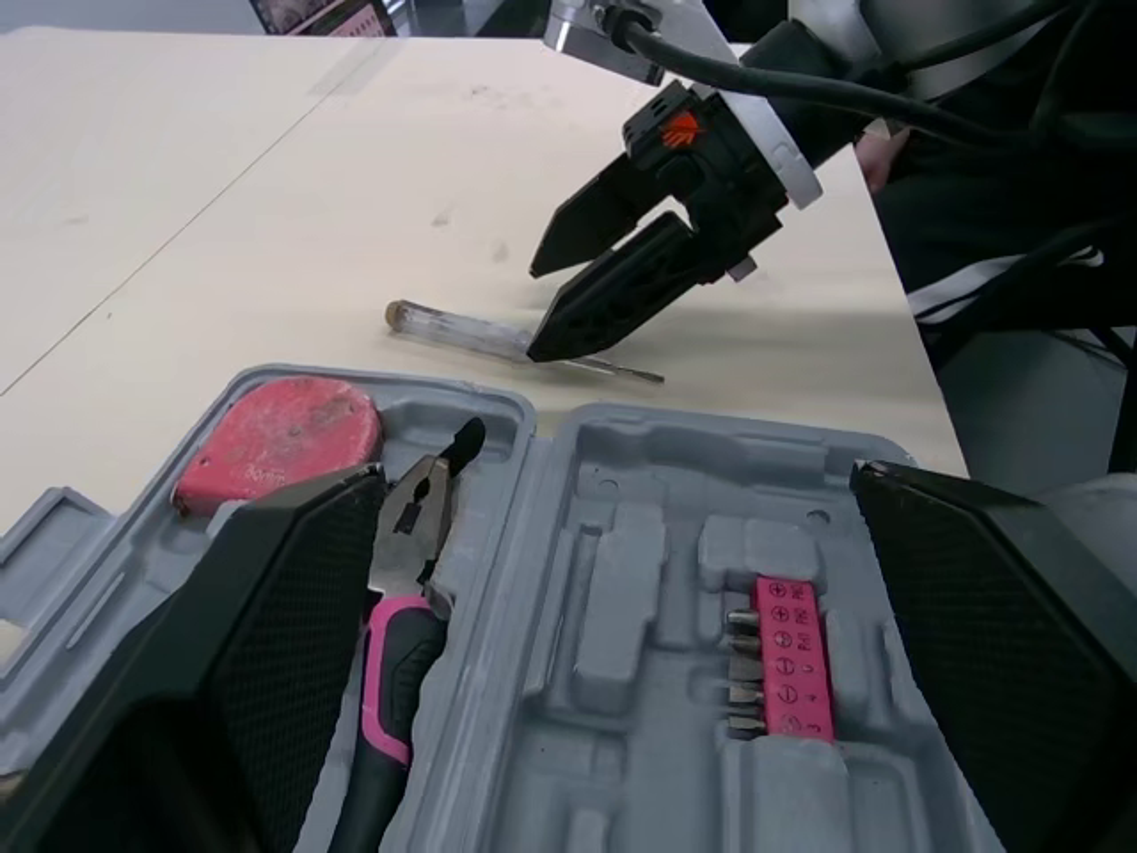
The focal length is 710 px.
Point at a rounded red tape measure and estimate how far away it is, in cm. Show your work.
Pixel: (276, 436)
Edges: (186, 466), (373, 403)
Size in the image = √((373 − 186)² + (466 − 403)²) = 197 px
True size ≈ 6.5 cm
Depth = focal length × true size / size in the image = 710 × 6.5 / 197 = 23.4 cm
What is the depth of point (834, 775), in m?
0.164
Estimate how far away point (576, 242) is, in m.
0.310
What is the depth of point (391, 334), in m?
0.319
